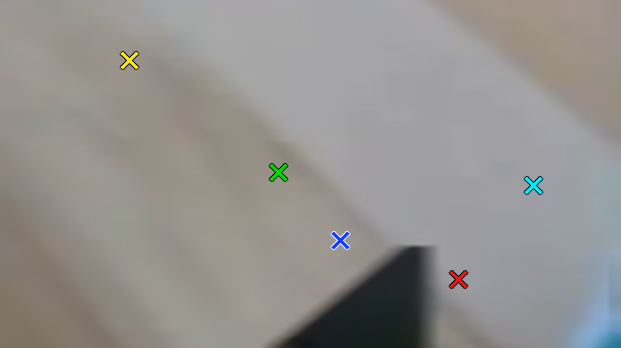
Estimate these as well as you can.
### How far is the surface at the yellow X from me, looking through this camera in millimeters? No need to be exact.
179 mm

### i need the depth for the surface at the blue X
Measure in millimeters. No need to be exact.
146 mm

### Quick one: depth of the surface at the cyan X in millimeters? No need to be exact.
134 mm

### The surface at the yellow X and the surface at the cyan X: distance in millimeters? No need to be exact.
99 mm

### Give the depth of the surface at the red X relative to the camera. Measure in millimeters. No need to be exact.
134 mm

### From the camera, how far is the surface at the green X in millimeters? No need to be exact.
156 mm

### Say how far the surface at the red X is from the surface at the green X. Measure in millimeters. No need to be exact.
45 mm

